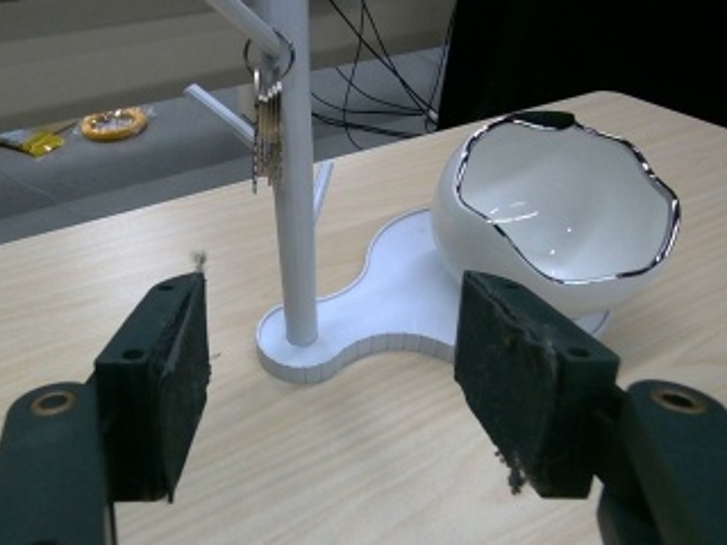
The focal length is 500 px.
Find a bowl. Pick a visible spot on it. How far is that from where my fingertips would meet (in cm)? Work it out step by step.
Where the fingertips would meet: pixel (337, 305), depth ≈ 11.4 cm
Bowl: pixel (555, 210), depth ≈ 34.0 cm
Ahead = object depth - fingertip depth = 34.0 - 11.4 = 22.6 cm
Right of the fingertips ≈ 17.0 cm
Down from the fingertips ≈ -5.1 cm
Total distance = sqrt(ahead^2 + right^2 + down^2) = sqrt(22.6^2 + 17.0^2 + (-5.1)^2) = 28.7 cm
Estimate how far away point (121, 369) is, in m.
0.068
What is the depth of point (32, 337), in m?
0.334
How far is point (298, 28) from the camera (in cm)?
18.8
